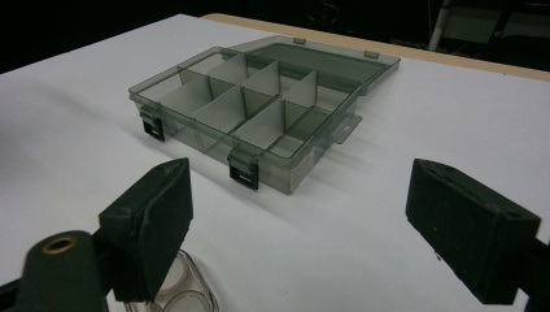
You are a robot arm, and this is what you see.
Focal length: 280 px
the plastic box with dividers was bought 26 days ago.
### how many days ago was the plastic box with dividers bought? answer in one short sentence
it was bought 26 days ago.

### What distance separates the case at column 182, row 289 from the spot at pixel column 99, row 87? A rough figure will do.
about 34 cm

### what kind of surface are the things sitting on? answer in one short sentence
they're on a flat white tabletop.

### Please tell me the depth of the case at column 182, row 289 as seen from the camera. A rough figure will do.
about 16 cm

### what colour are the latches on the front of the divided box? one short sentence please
the latches are black.

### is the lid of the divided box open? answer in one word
yes

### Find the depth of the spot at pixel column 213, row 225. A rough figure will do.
about 21 cm

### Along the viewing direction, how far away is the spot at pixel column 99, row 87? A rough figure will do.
about 38 cm

